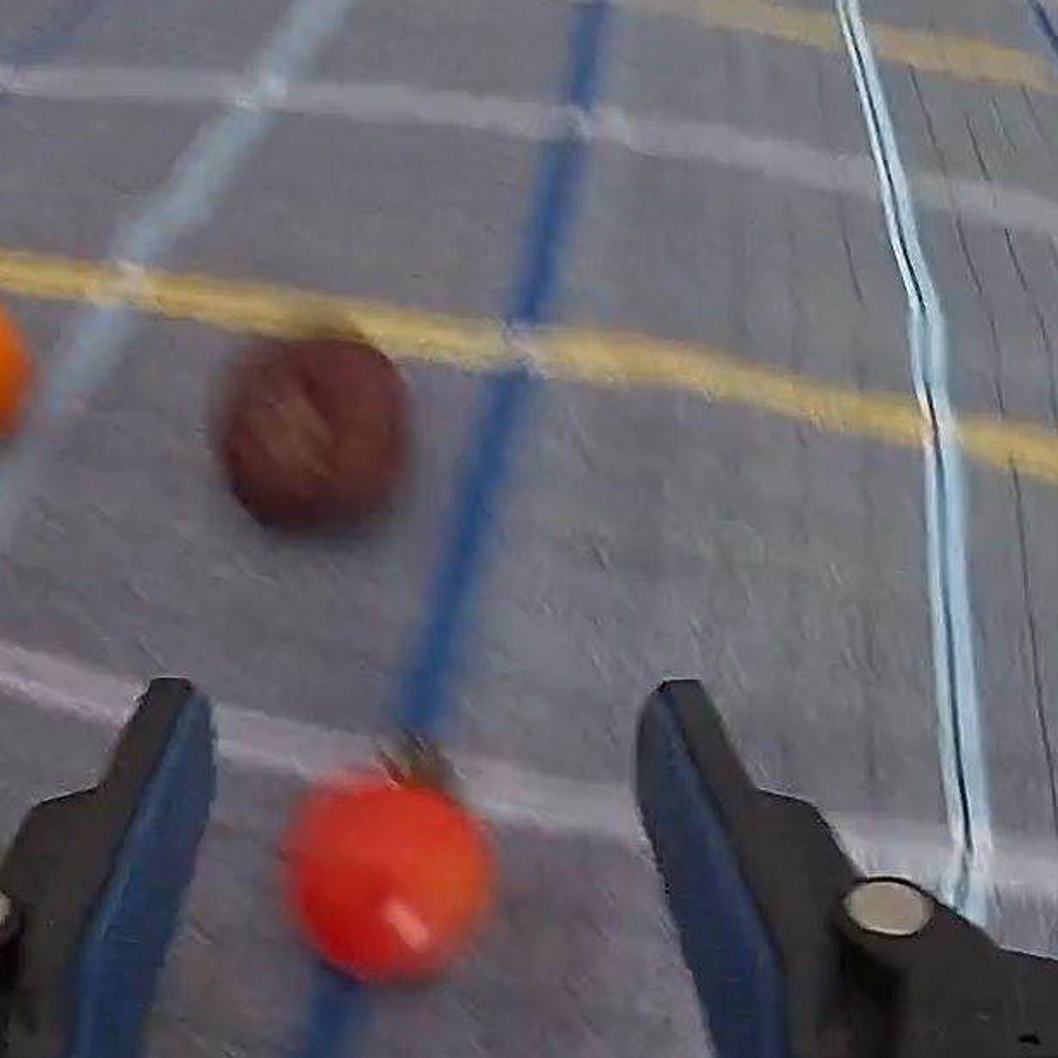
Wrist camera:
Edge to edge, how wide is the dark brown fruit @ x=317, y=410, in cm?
3.8 cm

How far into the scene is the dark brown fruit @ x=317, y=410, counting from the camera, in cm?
20.6 cm

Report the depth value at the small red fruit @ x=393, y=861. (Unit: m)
0.145 m

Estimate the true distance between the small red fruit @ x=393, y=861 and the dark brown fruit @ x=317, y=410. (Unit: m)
0.092 m

